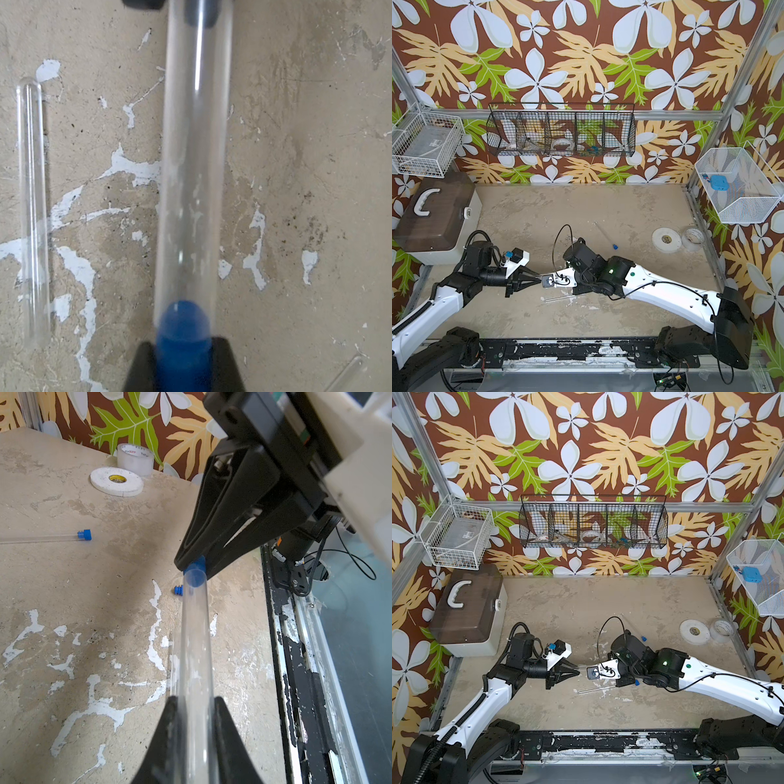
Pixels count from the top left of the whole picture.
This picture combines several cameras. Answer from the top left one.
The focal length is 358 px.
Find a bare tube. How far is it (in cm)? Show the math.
Location: (32, 211)
Endpoints: (29, 79), (39, 341)
Apparent span = sqrt((39 - 29)^2 + (341 - 79)^2) = 262 px
Physical span ≈ 15.1 cm
Distance from the camera = focal length * physical span / apparent span = 358 * 15.1 / 262 = 20.6 cm
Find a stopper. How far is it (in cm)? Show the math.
Location: (181, 354)
Endpoints: (156, 360), (211, 360)
Apparent span = 211 - 156 = 55 px
Physical span ≈ 1.3 cm
Distance from the camera = focal length * physical span / apparent span = 358 * 1.3 / 55 = 8.5 cm
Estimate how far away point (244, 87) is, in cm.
30.0
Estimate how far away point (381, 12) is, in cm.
38.7
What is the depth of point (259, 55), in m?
0.31
